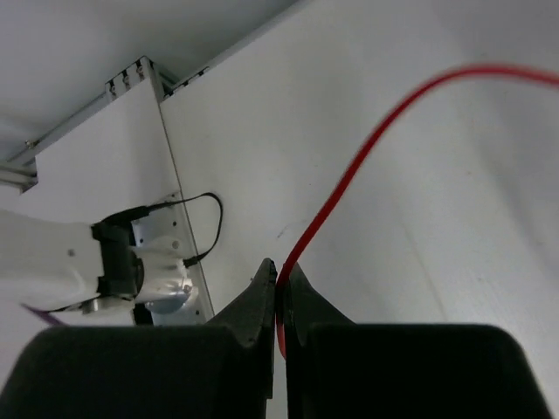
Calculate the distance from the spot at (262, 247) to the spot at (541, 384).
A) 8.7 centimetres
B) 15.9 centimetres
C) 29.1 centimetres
C) 29.1 centimetres

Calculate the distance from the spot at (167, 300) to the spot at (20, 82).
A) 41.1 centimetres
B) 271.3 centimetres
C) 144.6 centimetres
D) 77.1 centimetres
A) 41.1 centimetres

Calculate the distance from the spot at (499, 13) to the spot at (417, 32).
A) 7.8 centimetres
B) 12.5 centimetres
A) 7.8 centimetres

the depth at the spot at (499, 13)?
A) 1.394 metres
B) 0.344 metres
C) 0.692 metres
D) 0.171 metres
B) 0.344 metres

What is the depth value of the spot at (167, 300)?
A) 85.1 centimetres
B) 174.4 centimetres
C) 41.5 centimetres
C) 41.5 centimetres

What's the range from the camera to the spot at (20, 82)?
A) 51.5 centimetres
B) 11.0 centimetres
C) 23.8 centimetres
A) 51.5 centimetres

